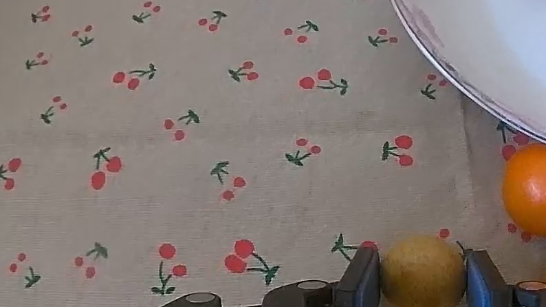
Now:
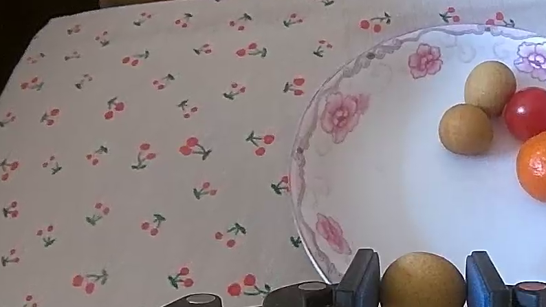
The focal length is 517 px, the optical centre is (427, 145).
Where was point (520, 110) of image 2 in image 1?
out of view
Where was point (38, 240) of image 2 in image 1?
[72, 42]
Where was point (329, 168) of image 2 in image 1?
out of view
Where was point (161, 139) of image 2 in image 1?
out of view
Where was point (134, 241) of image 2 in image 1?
[189, 37]
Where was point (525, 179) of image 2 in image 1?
out of view
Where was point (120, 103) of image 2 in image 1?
out of view
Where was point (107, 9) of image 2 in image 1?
out of view
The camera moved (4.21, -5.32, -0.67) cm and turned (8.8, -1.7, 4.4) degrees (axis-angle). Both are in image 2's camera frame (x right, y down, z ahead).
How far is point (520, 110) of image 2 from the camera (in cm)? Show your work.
In image 1: out of view, so can't triangulate
Depth by eye ≈ 25.2 cm
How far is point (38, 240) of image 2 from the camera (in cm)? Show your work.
In image 1: (72, 42)
Lens distortion: too large to triangulate
Depth by eye ≈ 20.5 cm
